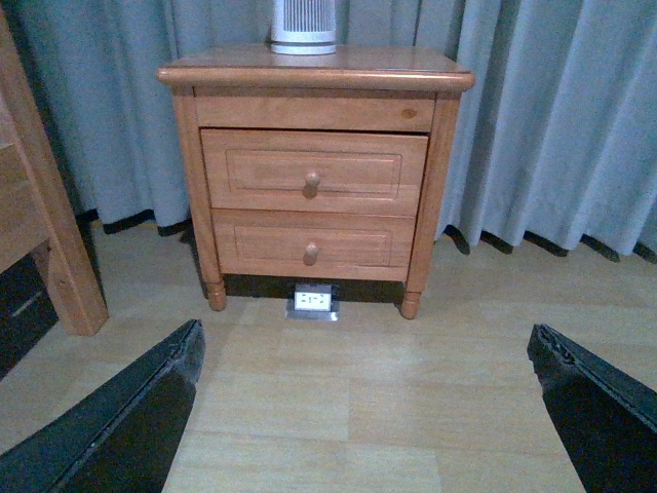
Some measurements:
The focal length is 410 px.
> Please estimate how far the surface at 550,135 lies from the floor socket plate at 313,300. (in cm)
The surface at 550,135 and the floor socket plate at 313,300 sit about 66.0 centimeters from each other.
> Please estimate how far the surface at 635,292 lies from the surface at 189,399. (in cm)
The surface at 635,292 and the surface at 189,399 sit about 118.5 centimeters from each other.
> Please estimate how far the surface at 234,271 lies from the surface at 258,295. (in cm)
The surface at 234,271 and the surface at 258,295 sit about 14.2 centimeters from each other.
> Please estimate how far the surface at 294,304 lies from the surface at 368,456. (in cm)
The surface at 294,304 and the surface at 368,456 sit about 38.0 centimeters from each other.
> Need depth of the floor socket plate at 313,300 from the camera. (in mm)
From the viewpoint of this photo, the floor socket plate at 313,300 is 906 millimeters away.
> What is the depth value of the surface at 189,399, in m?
In camera coordinates, the surface at 189,399 has a depth of 0.094 meters.
